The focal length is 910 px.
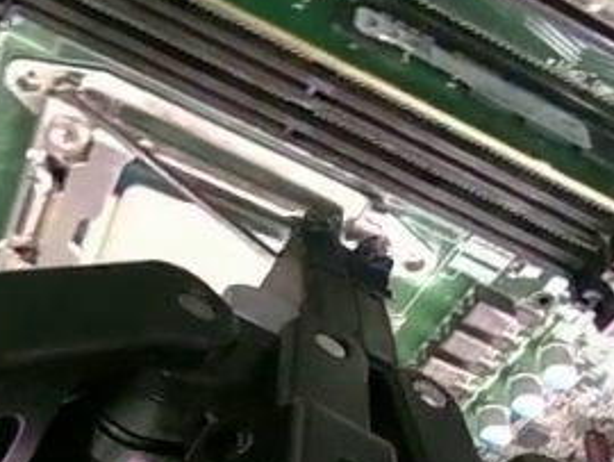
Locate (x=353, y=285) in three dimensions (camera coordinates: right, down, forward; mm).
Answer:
(7, 9, 145)

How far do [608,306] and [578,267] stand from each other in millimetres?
12

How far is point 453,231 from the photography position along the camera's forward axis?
0.673 ft

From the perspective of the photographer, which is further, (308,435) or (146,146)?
(146,146)

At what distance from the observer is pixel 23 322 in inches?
3.64

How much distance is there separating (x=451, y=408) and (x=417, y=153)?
0.077 metres

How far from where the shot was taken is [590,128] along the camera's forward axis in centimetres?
17.4

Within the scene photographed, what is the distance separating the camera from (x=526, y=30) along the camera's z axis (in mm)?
176

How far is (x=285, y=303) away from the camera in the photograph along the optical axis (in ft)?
0.447

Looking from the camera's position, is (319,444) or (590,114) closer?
(319,444)

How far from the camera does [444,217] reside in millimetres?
198

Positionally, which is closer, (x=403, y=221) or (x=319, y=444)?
(x=319, y=444)

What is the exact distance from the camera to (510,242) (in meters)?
0.199

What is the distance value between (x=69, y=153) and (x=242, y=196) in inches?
1.52

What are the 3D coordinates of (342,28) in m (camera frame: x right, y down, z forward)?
(0.006, -0.033, 0.153)

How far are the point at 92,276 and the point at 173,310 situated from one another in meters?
0.011

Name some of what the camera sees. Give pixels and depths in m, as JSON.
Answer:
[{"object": "cover", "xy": [76, 178], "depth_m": 0.199}]

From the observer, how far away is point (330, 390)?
110 millimetres
